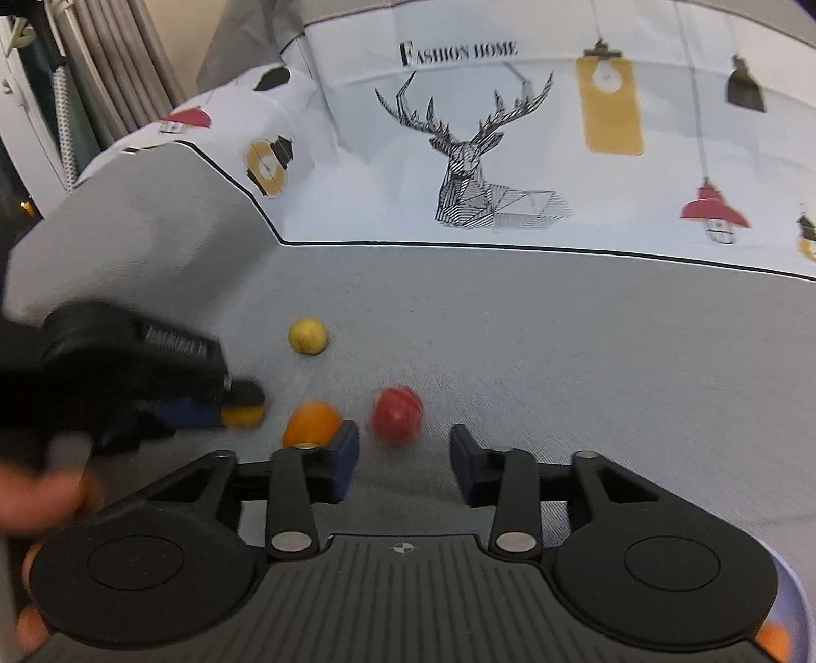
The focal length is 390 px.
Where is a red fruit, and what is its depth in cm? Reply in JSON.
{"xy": [397, 412], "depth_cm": 19.5}
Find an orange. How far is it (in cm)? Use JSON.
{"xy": [311, 423], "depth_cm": 19.6}
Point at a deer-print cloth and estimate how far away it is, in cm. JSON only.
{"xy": [510, 153], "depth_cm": 33.4}
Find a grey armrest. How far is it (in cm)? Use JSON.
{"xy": [143, 213], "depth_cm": 23.4}
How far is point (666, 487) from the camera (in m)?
0.151
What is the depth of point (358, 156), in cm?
40.7
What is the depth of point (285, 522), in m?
0.063
